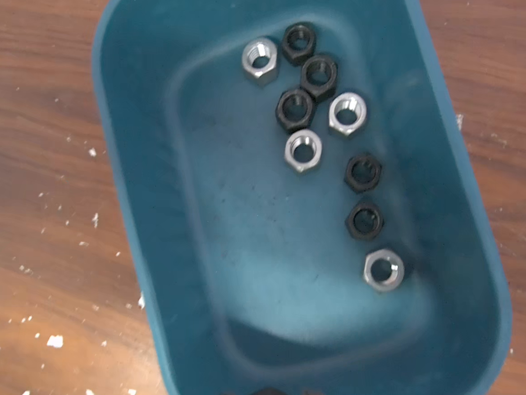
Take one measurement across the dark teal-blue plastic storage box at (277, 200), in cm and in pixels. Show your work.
True span: about 17.0 cm
Opposite edges: (128, 236), (467, 155)
Apparent span = sqrt((467 - 128)^2 + (236 - 155)^2) = 349 px
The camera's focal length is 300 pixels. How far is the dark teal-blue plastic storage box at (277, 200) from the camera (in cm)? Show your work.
Distance from the camera = focal length * true span / apparent span = 300 * 17.0 / 349 = 14.6 cm
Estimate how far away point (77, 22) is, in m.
0.255
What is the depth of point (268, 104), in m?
0.221
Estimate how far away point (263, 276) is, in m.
0.214
